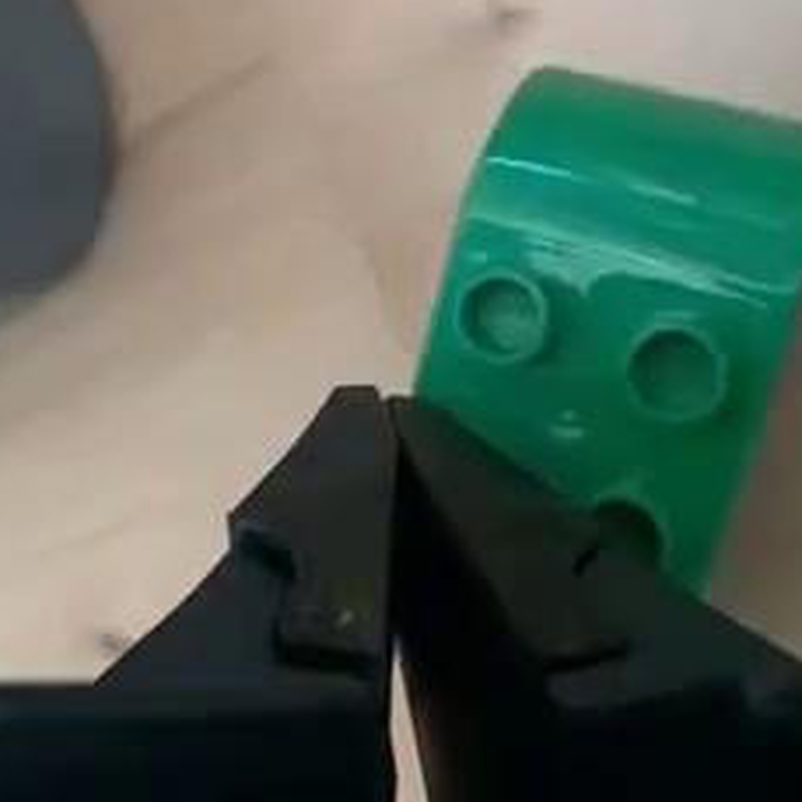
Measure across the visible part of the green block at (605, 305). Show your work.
Physical span ≈ 2.9 cm
Edge pixels: (450, 250), (780, 367)
Apparent span = √((780 − 450)² + (367 − 250)²) = 350 px
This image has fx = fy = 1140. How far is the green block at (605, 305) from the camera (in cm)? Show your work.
Depth = focal length × physical span ÷ apparent span = 1140 × 2.9 ÷ 350 = 9.4 cm
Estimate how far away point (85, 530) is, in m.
0.15
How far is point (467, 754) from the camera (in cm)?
7.5
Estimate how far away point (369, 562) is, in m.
0.07
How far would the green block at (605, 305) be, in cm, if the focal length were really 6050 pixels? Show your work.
Depth = focal length × physical span ÷ apparent span = 6050 × 2.9 ÷ 350 = 50.1 cm
